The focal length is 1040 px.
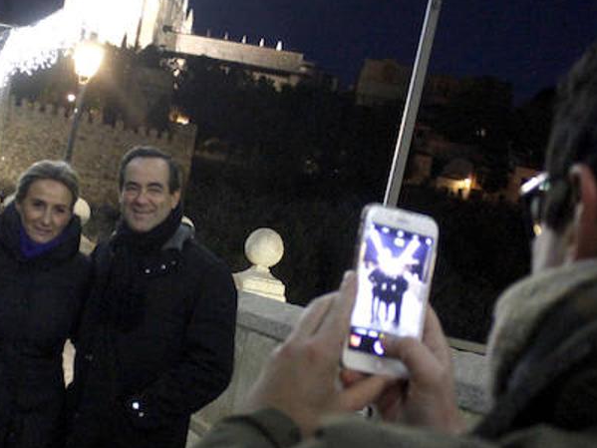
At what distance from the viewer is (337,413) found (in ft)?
3.73

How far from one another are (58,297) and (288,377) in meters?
2.70

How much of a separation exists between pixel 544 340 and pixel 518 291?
0.26 feet

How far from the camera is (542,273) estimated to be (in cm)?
104

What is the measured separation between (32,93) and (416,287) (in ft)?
235

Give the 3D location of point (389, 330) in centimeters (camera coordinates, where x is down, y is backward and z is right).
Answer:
(14, -136, 12)

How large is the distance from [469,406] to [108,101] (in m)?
75.3

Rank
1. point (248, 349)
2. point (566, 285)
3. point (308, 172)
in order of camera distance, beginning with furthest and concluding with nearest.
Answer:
point (308, 172)
point (248, 349)
point (566, 285)

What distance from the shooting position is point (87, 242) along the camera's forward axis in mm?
19560

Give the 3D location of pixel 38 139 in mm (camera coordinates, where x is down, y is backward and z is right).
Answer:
(-4870, -59584, -14970)

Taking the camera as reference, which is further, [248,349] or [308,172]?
[308,172]

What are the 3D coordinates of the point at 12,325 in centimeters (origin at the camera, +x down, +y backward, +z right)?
(35, -358, -100)

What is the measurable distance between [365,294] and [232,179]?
67.2 meters

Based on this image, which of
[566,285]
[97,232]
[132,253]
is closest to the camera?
[566,285]

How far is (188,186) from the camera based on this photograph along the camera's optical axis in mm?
62370

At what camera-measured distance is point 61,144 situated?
58706 mm

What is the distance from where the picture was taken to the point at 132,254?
149 inches

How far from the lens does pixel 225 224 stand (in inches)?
1629

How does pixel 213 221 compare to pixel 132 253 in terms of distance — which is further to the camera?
pixel 213 221

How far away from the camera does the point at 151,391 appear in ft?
11.8

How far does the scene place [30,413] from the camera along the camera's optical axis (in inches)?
141

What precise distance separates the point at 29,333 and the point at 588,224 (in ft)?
9.39

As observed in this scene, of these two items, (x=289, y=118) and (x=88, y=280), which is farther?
(x=289, y=118)
